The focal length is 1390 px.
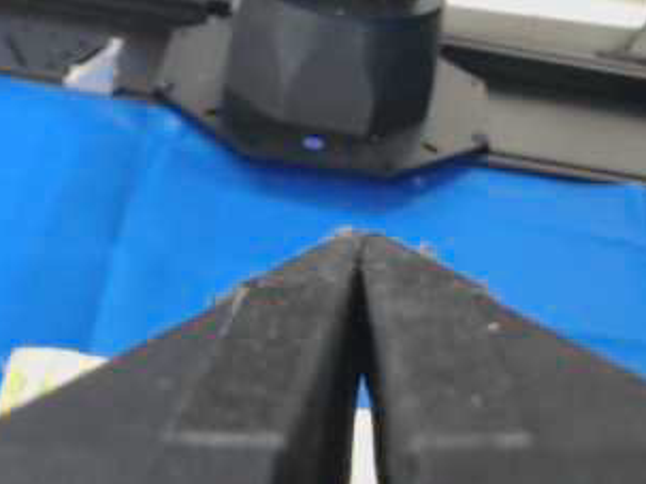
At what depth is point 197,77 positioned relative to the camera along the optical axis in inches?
30.87

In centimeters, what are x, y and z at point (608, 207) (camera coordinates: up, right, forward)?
(1.9, 16.2, 77.8)

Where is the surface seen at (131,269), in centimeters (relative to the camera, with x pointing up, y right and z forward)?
(-1.3, -9.0, 65.9)

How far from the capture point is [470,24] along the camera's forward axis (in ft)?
3.41

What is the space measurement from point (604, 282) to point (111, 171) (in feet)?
0.87

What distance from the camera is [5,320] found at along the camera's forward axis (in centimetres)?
62.2

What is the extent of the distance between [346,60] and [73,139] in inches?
6.35

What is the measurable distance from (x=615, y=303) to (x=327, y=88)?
0.18 m

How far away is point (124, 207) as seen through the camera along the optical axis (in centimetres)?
71.1

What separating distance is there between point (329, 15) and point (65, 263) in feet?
0.59

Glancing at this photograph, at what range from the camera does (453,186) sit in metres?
0.77

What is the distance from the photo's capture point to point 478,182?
2.572 ft

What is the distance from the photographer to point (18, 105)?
788 mm

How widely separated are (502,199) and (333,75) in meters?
0.12

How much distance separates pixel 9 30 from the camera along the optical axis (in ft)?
2.81

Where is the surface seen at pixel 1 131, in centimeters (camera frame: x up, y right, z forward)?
(6.1, -17.5, 76.3)

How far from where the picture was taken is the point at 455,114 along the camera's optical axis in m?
0.79
